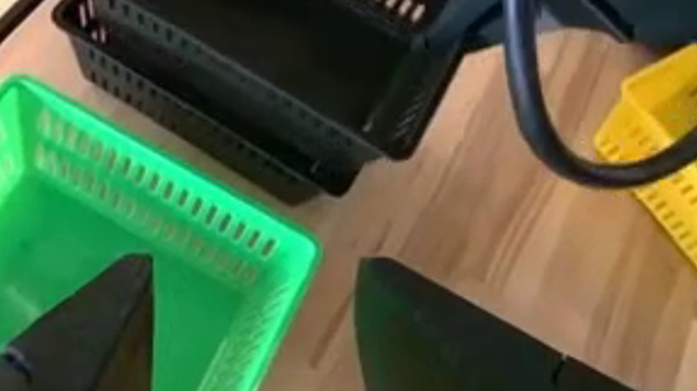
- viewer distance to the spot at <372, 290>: 101 millimetres
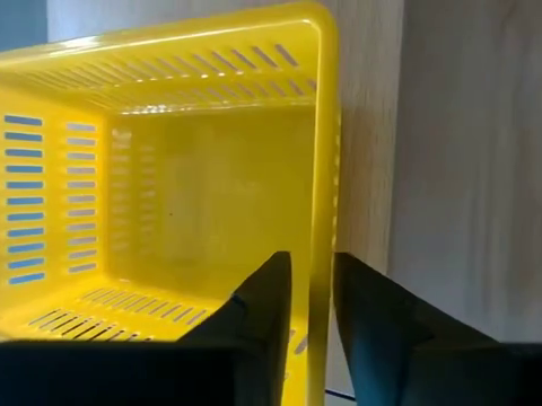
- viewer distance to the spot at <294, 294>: 159 millimetres
